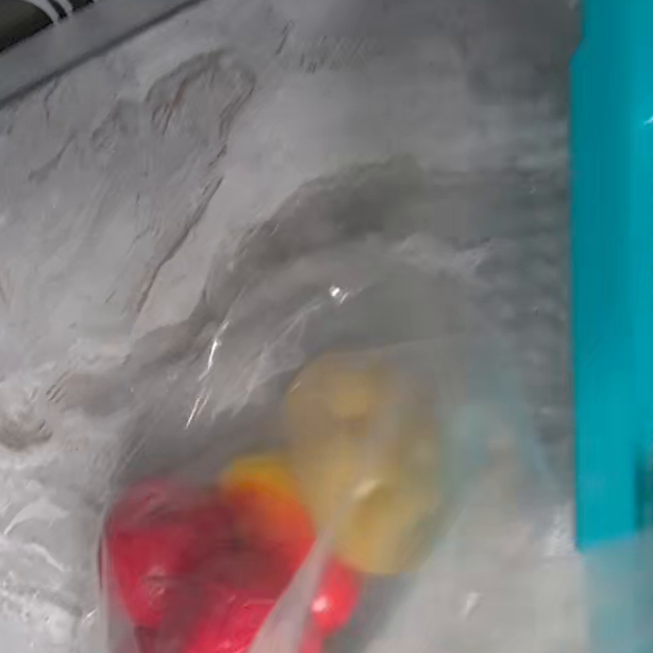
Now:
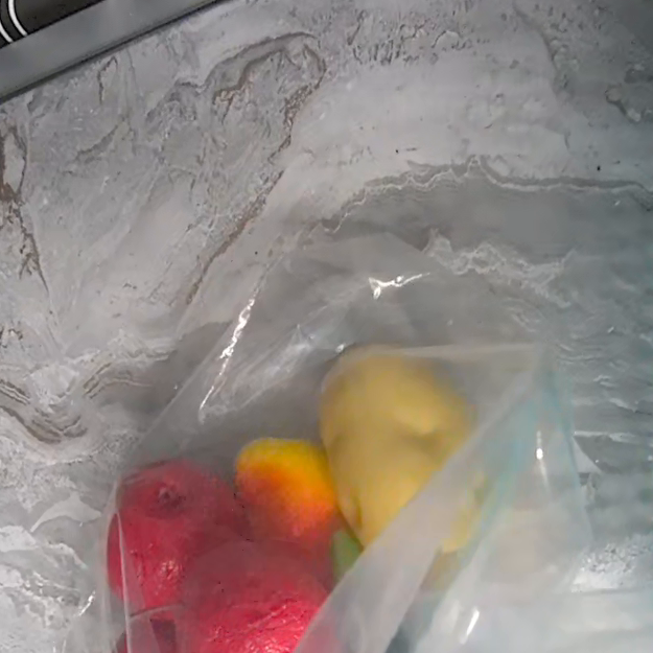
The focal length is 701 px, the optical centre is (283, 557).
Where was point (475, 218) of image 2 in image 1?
[403, 212]
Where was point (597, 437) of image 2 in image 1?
[530, 412]
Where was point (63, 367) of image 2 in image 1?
[26, 376]
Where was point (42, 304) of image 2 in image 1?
[4, 318]
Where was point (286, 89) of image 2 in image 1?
[220, 101]
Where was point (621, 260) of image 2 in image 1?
[540, 243]
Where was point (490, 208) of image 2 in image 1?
[416, 201]
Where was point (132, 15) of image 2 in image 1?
[74, 40]
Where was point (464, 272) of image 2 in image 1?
[396, 263]
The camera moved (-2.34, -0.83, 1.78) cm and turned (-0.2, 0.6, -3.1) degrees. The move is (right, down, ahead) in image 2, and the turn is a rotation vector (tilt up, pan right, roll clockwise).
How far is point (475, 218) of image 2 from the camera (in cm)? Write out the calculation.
In image 1: (403, 212)
Lens distortion: small, but non-square pixels can throw off triangulation
Depth ≈ 29.7 cm
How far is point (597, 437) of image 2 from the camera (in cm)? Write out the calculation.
In image 1: (530, 412)
Lens distortion: small, but non-square pixels can throw off triangulation
Depth ≈ 29.2 cm
